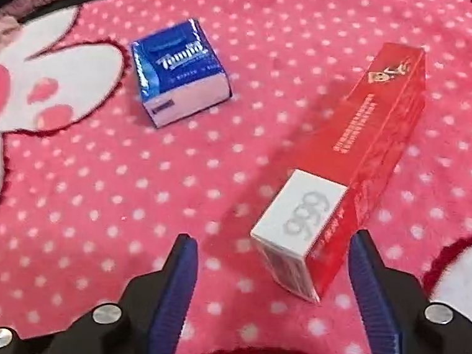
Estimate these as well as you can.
> Do you know how wide the blue tissue pack @ [182, 79] is? A rough figure will do.
approx. 0.05 m
